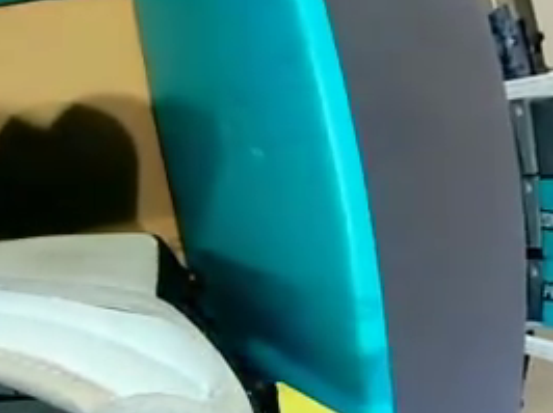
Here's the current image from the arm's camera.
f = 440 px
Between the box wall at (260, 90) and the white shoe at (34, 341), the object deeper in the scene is the box wall.
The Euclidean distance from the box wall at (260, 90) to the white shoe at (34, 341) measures 3.3 inches.
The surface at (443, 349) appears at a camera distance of 12.6 inches.
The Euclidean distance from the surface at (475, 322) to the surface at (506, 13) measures 47.1 inches.
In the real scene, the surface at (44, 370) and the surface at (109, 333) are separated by 0.5 inches, point to point.
